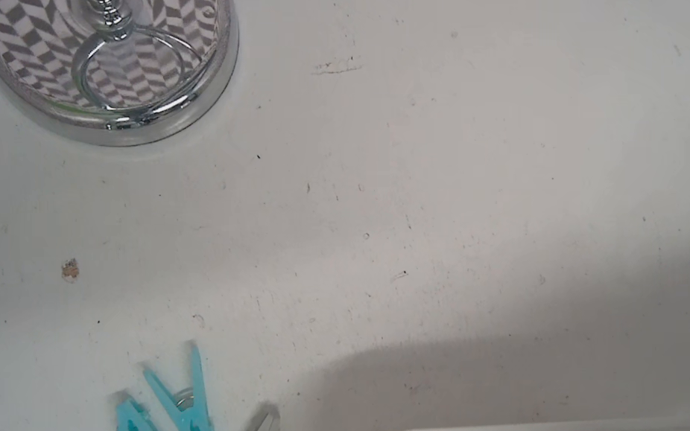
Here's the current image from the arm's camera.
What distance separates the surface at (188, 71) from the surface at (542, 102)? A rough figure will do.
They're about 0.26 m apart.
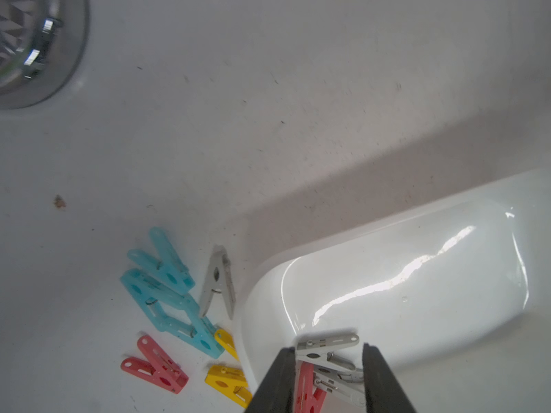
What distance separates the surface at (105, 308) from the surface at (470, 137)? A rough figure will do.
They're about 0.35 m apart.
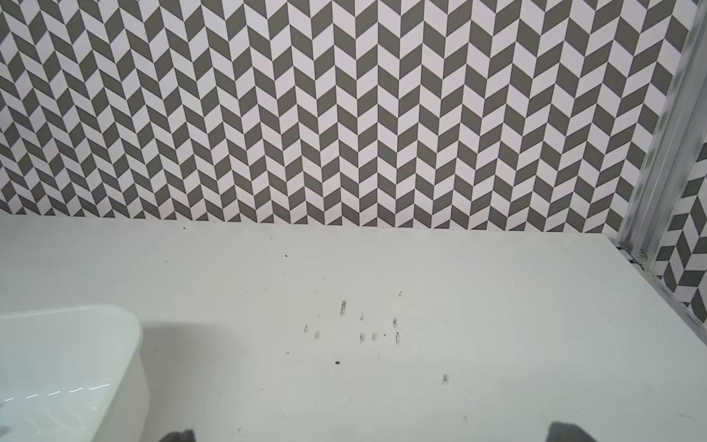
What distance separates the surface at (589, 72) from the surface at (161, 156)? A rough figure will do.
They're about 0.53 m apart.
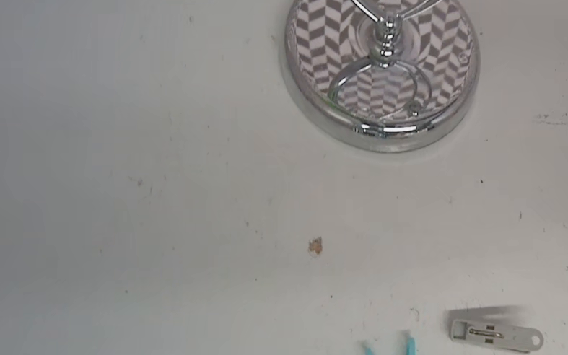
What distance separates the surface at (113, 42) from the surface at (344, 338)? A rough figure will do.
They're about 0.25 m apart.
